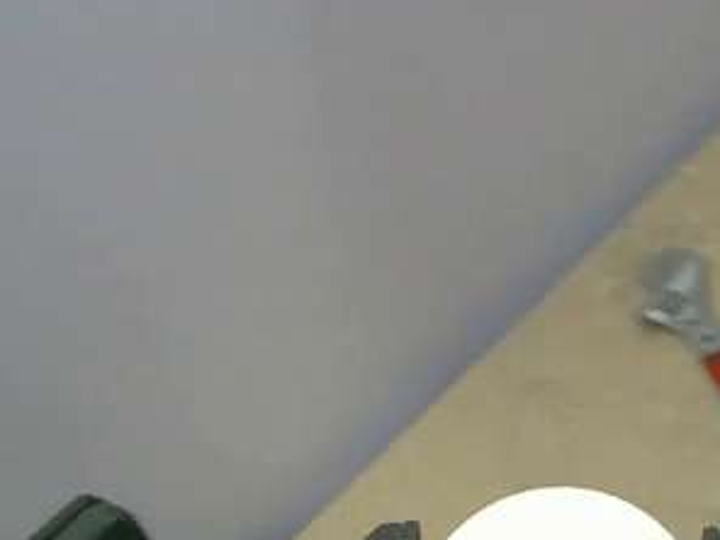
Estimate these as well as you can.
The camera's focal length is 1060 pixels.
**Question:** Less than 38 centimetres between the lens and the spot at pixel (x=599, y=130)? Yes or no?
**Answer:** No.

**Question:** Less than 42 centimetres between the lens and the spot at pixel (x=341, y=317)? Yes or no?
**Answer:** No.

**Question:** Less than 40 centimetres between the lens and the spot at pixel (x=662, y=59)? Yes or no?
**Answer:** No.

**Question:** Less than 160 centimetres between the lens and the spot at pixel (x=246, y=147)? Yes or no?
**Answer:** Yes.

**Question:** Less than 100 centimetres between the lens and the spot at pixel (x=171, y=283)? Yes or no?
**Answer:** Yes.

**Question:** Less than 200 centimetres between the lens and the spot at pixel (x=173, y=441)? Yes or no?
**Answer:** Yes.

